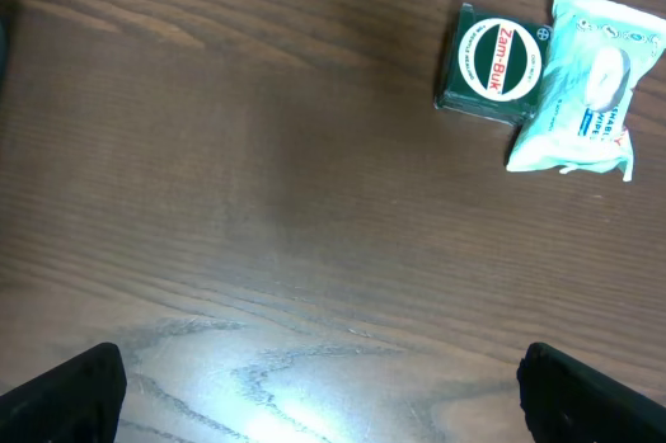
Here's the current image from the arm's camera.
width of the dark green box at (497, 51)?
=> 0.063 m
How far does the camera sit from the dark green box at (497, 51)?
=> 0.267 m
